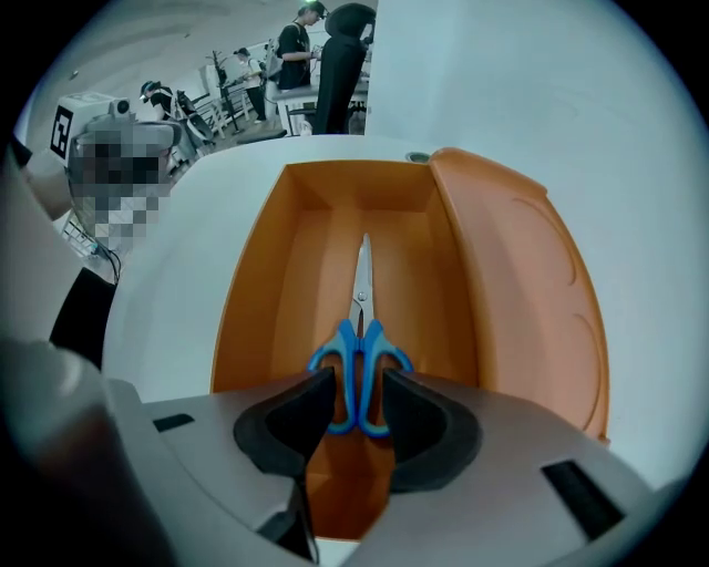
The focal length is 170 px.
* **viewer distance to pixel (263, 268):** 10.9 cm
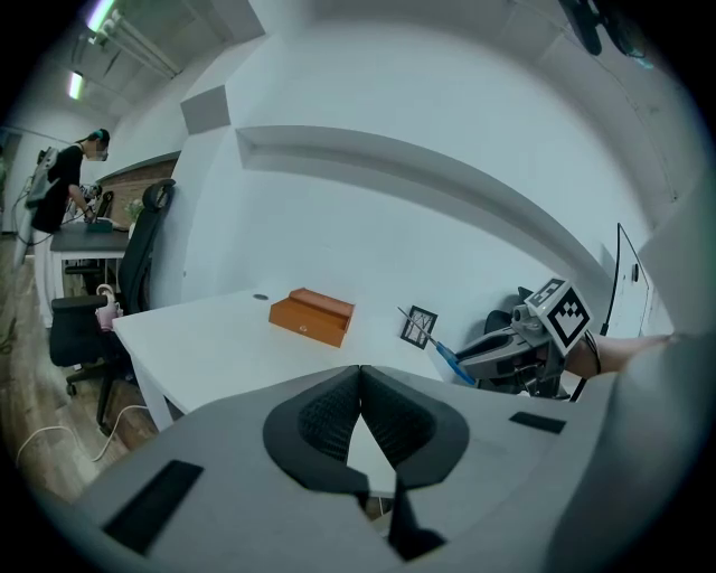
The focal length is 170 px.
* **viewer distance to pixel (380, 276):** 73.1 cm
